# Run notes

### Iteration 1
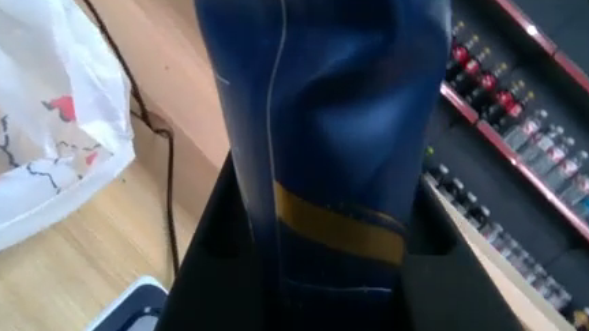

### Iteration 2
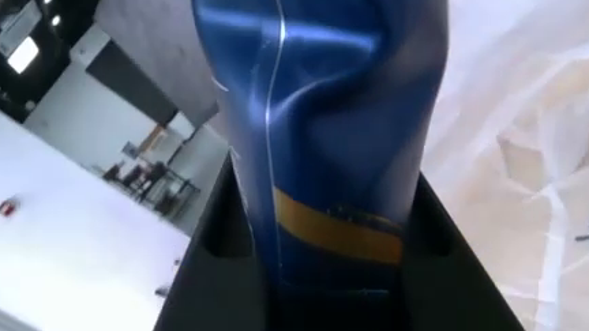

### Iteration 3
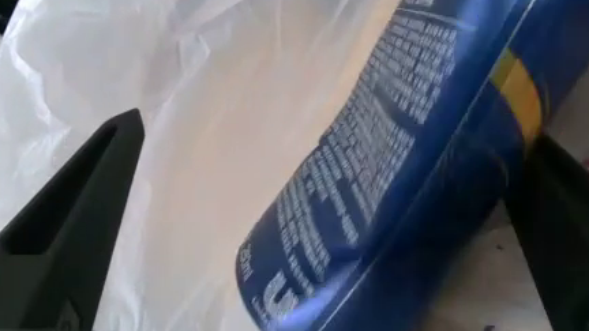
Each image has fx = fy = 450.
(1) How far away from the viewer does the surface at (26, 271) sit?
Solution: Depth: 6.9 cm.
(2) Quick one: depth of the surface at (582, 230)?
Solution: That's 8.0 cm.
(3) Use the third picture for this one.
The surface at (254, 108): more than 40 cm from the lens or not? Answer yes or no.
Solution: No
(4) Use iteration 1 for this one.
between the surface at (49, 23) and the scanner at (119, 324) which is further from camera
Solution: The surface at (49, 23) is the more distant one.
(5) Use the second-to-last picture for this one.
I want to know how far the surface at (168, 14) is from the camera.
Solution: 68.6 cm.
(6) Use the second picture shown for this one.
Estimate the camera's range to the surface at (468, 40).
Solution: The camera is 20.3 cm from the surface at (468, 40).
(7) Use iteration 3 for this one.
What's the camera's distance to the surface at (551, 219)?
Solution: 8.9 cm from the camera.
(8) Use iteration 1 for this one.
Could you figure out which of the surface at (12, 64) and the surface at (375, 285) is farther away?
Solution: The surface at (12, 64) sits farther back.
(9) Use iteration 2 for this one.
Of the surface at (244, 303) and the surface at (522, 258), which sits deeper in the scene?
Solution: the surface at (522, 258)
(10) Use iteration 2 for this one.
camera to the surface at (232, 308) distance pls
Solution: Maybe 7.1 cm.
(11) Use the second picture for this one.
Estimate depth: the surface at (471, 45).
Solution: Close to 20.5 cm.
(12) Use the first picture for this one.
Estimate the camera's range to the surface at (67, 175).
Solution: 27.1 cm.
